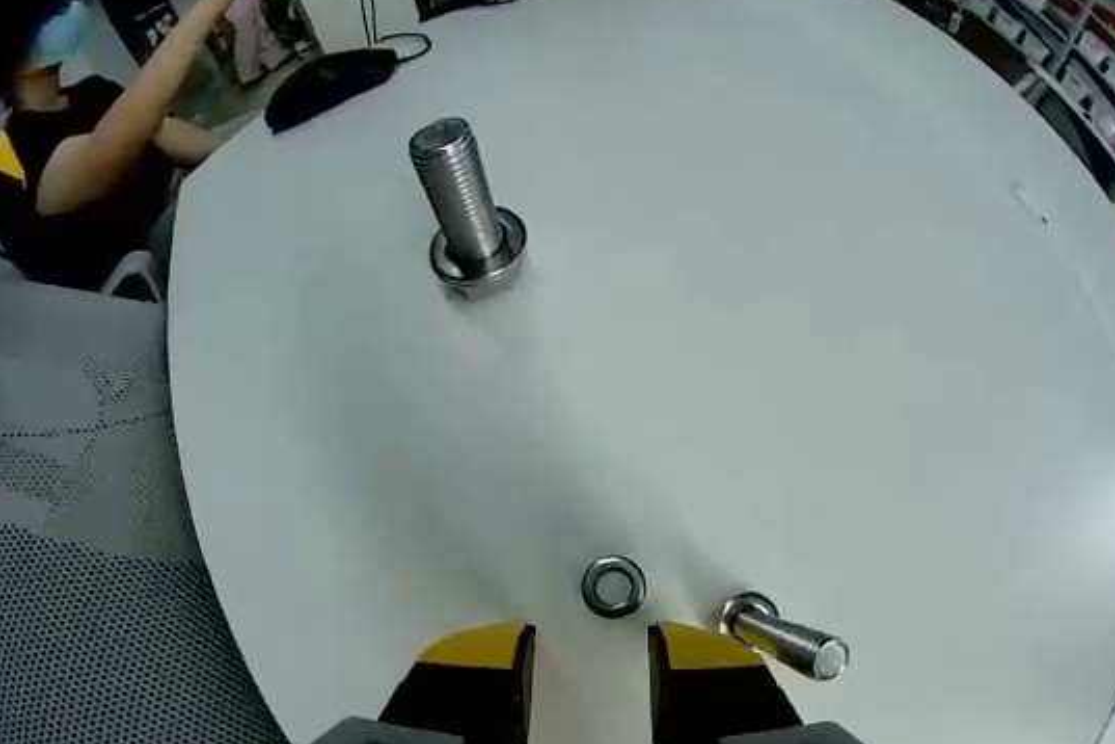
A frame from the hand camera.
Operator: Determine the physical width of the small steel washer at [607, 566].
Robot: 0.019 meters
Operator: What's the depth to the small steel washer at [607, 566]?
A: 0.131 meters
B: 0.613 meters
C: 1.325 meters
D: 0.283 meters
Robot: A
